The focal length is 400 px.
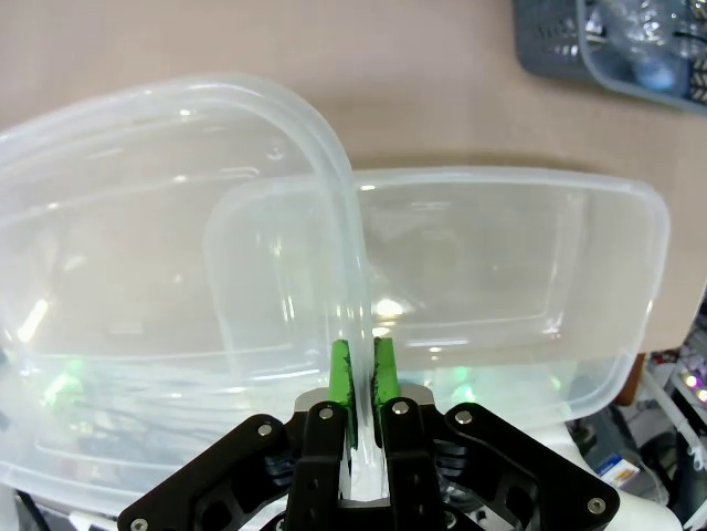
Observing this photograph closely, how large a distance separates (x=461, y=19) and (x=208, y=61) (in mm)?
201

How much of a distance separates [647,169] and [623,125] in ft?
0.177

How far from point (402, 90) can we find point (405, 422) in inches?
10.17

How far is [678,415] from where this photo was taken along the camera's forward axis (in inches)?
45.77

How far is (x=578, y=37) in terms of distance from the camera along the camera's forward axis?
0.165 m

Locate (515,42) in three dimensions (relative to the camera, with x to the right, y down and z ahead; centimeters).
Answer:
(12.8, -18.3, 26.3)

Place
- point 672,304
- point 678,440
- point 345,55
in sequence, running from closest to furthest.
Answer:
point 345,55 → point 672,304 → point 678,440

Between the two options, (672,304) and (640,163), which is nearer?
(640,163)

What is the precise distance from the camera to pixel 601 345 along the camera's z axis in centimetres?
37.2

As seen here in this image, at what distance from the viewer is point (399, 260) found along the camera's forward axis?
13.12 inches

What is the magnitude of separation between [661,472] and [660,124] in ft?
8.155

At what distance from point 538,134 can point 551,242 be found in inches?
3.89

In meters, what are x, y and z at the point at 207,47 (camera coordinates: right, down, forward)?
(-0.116, -0.180, 0.268)

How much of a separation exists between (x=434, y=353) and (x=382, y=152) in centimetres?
18.8

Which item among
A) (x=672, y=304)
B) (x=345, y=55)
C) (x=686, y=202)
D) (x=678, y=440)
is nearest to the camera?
(x=345, y=55)

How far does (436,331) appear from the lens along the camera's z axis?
357mm

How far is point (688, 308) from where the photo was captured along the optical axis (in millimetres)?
369

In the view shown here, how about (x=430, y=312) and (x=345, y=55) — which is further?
(x=430, y=312)

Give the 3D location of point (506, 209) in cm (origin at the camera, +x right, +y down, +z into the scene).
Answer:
(13.0, -5.5, 32.2)

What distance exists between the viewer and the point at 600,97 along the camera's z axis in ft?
0.917

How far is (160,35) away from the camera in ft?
0.858

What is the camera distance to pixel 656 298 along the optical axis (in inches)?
14.36
